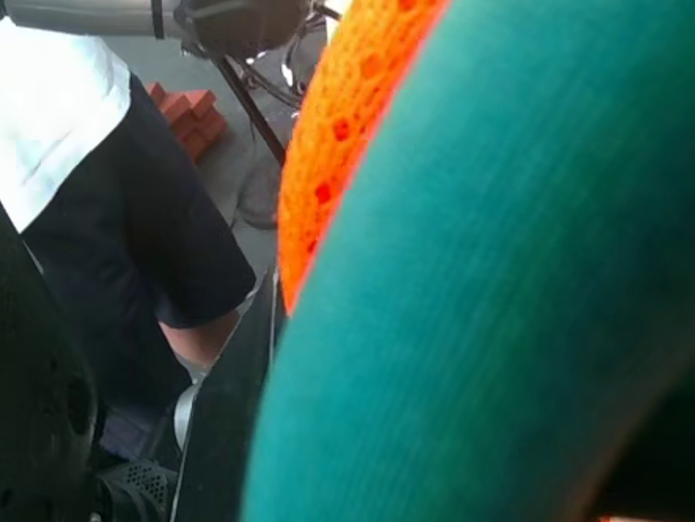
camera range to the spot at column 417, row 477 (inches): 2.4
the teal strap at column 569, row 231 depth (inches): 2.2
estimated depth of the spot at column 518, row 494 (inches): 2.4
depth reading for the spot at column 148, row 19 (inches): 11.8
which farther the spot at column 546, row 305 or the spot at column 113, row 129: spot at column 113, row 129
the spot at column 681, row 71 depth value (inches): 2.0
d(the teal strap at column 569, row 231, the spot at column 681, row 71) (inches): 0.6
